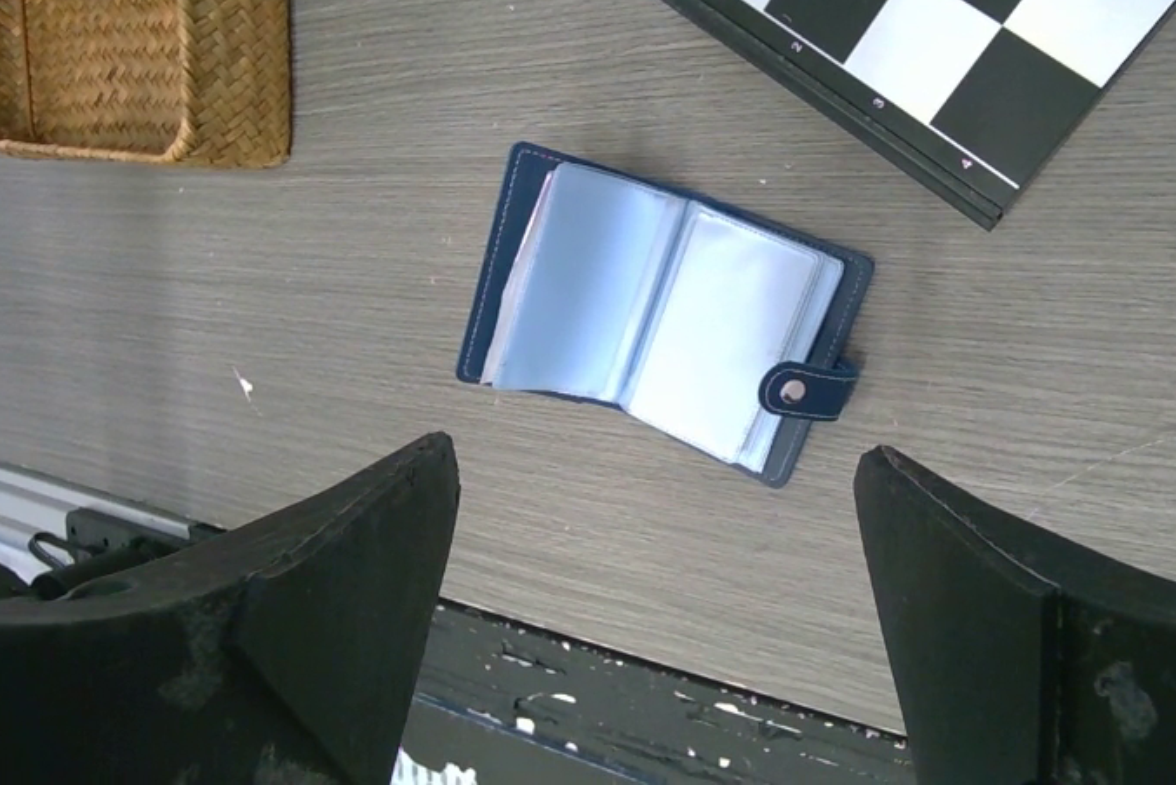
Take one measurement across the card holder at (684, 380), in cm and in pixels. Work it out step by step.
Physical span ≈ 9.8 cm
Edge pixels: (633, 414), (706, 198)
Span in the image = √((706 − 633)² + (414 − 198)²) = 228 px
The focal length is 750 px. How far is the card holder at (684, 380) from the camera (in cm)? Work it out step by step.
Distance from the camera = focal length × physical span ÷ span in the image = 750 × 9.8 ÷ 228 = 32.2 cm
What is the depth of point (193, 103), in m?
0.363
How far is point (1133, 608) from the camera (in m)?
0.067
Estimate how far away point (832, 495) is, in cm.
31.6
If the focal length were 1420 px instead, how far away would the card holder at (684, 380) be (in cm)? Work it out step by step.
Distance from the camera = focal length × physical span ÷ span in the image = 1420 × 9.8 ÷ 228 = 61.0 cm
